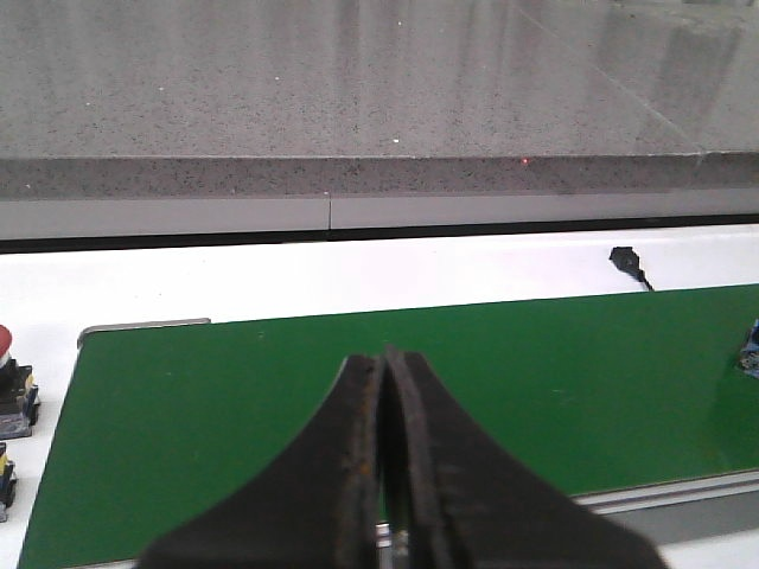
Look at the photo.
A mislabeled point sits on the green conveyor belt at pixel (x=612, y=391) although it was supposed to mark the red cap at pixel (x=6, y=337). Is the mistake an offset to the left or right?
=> right
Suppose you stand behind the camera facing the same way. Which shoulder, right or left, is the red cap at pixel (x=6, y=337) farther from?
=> right
